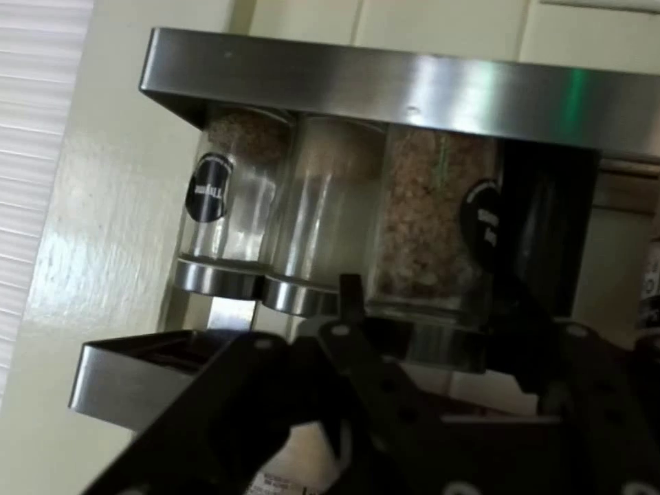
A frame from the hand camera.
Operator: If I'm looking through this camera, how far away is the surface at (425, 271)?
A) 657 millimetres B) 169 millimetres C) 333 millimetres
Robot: B)
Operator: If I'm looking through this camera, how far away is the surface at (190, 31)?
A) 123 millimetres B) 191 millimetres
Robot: B)
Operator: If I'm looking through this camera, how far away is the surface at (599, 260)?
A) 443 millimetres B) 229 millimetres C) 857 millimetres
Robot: B)
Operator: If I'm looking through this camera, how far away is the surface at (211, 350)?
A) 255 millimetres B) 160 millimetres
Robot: A)
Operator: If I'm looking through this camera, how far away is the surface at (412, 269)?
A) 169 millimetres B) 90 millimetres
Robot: A)
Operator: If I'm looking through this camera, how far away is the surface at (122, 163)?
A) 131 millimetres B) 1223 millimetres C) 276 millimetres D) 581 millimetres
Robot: C)
